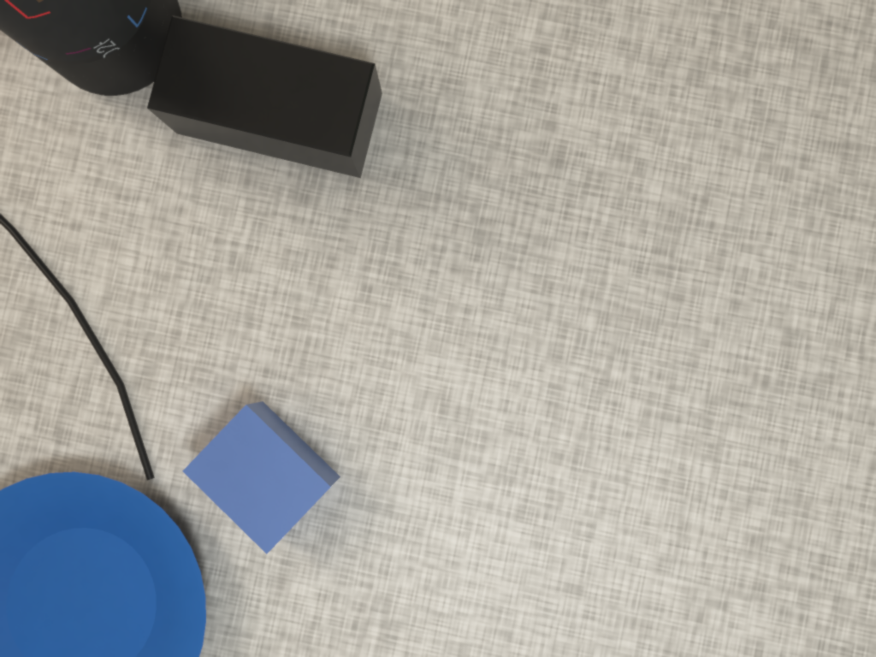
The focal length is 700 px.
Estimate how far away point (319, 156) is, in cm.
34.9
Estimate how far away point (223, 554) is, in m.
0.366
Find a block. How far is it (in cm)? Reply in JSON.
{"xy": [266, 96], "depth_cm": 33.7}
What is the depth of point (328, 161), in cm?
35.5
